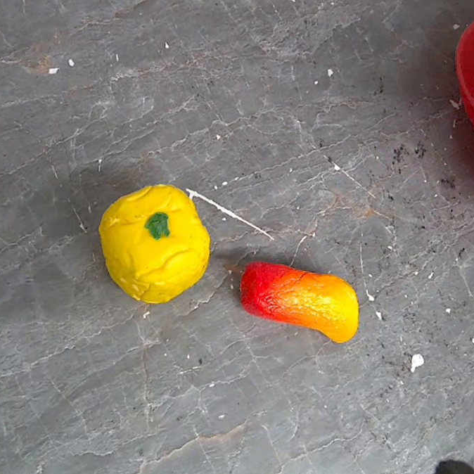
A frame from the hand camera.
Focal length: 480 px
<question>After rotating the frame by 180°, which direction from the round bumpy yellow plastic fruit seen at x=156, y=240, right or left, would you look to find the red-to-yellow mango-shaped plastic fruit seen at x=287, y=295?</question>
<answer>left</answer>
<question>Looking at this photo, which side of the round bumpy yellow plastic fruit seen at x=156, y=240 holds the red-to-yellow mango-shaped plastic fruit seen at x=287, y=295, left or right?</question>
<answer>right</answer>
